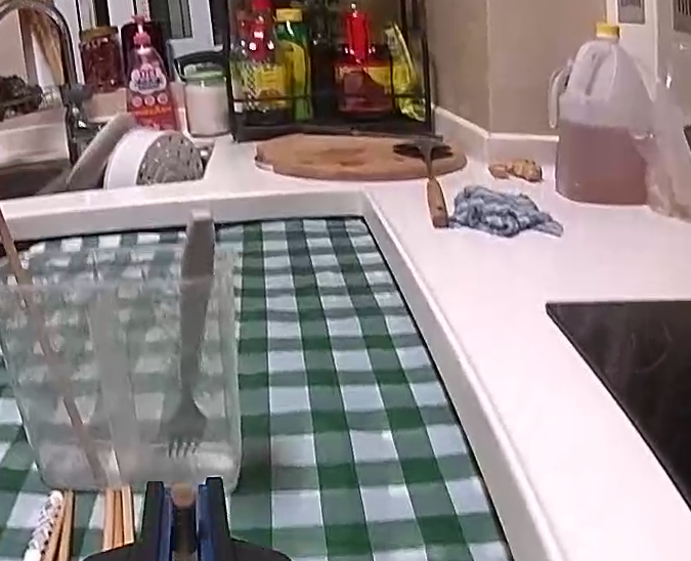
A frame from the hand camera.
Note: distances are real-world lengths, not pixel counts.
A straight line from the point at (335,463) to the point at (584,5) would be 84.9 cm long.
In this photo, of the point at (335,463) and the point at (513,491), the more distant one is the point at (335,463).
In this image, the depth of the point at (386,556) is roughly 33.9 cm.
In camera coordinates, the point at (584,5) has a depth of 90.0 cm.
